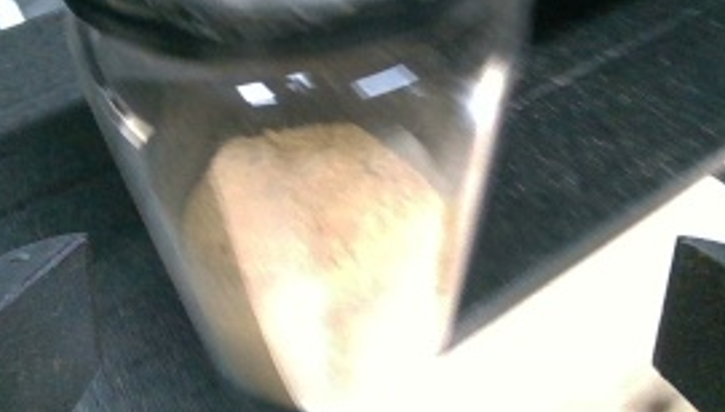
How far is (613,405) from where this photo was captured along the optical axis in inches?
11.78

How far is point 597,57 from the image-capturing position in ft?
0.588

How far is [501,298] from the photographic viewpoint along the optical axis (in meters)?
0.129

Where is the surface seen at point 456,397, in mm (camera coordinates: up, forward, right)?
(-98, 300, 47)

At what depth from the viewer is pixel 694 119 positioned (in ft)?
0.526

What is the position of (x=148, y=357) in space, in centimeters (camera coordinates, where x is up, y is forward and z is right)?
(-3.1, 11.8, -4.5)

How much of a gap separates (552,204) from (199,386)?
9.2 cm

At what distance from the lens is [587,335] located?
32.2cm

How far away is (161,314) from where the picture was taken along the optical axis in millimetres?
124

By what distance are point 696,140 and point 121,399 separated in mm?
151

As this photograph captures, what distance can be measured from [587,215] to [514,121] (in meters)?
0.035

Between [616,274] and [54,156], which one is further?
[616,274]

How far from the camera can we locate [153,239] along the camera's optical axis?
13.6 centimetres

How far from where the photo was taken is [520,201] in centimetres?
14.5

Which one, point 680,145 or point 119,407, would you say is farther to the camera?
point 680,145

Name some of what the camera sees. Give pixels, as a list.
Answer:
- glass jar (295, 175)

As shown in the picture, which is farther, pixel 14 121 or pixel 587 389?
pixel 587 389

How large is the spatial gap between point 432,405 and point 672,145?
0.622 feet
